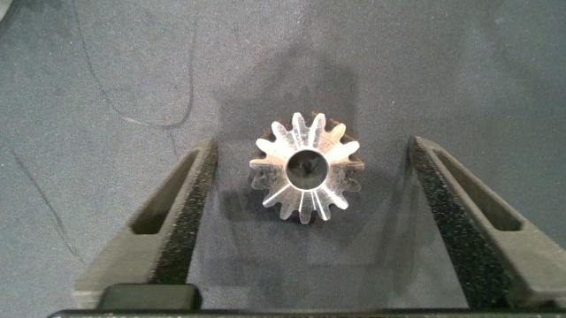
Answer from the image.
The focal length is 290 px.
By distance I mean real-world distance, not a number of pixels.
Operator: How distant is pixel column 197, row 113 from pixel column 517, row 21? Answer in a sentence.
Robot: The actual distance between pixel column 517, row 21 and pixel column 197, row 113 is close to 13.9 centimeters.
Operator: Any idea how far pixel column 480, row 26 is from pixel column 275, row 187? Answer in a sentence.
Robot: distance from pixel column 480, row 26 to pixel column 275, row 187 is roughly 10.8 centimeters
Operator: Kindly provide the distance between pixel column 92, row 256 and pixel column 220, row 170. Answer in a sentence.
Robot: A straight line from pixel column 92, row 256 to pixel column 220, row 170 would be 7.9 centimeters long.
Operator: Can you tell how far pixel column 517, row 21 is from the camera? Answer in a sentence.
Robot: In this image, the depth of pixel column 517, row 21 is roughly 11.7 centimeters.
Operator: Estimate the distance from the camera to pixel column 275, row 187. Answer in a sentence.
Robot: In camera coordinates, pixel column 275, row 187 has a depth of 10.3 centimeters.
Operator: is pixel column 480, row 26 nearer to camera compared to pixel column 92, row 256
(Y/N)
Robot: Y
